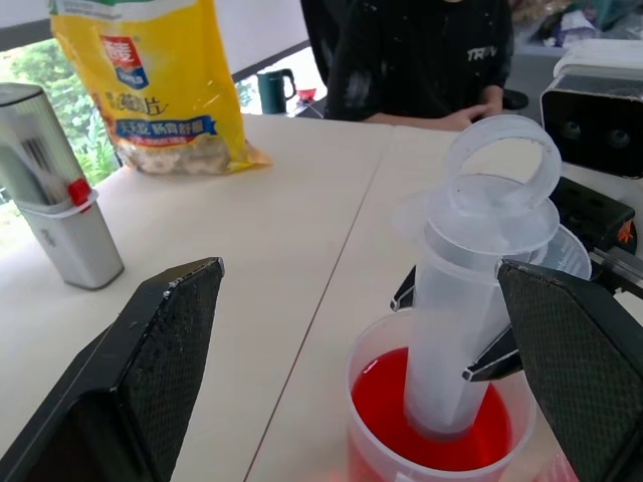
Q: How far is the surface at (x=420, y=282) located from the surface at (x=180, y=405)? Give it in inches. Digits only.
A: 3.8
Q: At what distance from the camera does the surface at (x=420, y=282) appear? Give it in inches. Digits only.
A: 5.6
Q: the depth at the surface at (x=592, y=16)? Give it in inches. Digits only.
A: 50.6
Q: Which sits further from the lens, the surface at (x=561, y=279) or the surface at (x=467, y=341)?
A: surface at (x=467, y=341)
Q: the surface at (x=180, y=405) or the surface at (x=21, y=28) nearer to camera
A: surface at (x=180, y=405)
